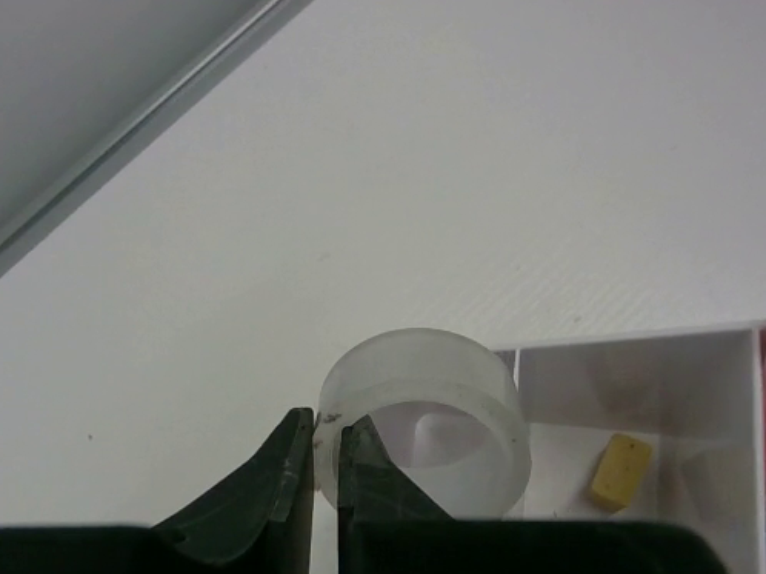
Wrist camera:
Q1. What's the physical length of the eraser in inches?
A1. about 1.1 in

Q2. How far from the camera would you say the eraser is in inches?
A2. about 8.3 in

